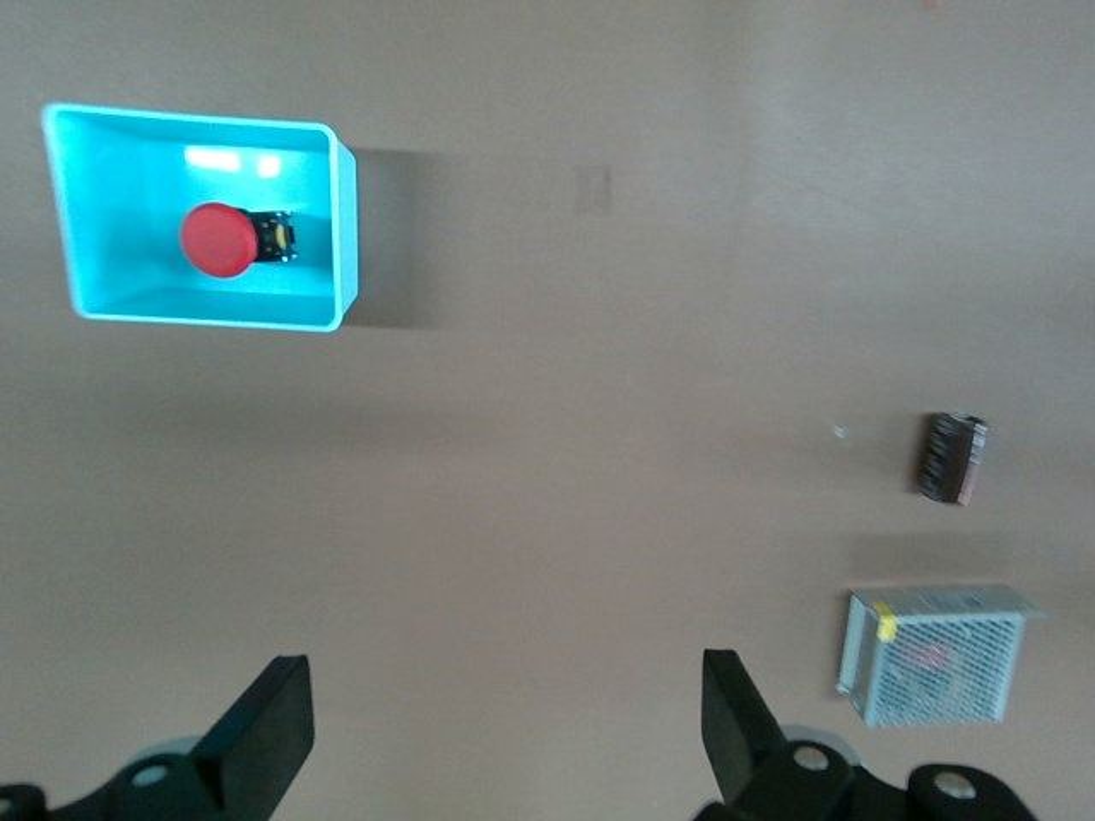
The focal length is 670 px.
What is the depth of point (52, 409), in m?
0.451
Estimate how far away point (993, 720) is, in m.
0.517
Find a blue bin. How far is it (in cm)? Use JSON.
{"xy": [130, 170], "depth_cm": 39.4}
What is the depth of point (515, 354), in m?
0.452
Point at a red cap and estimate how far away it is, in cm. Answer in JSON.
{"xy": [218, 238], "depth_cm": 35.2}
